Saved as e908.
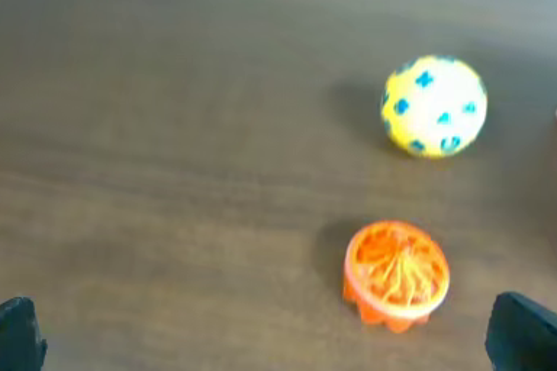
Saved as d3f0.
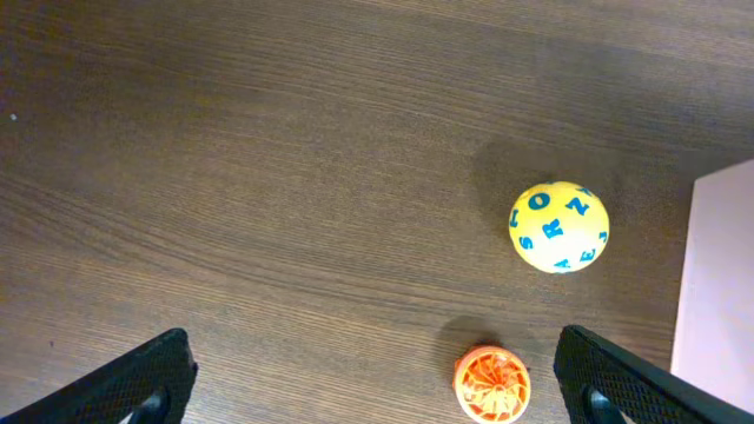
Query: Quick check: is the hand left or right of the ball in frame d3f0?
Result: left
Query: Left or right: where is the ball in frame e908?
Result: right
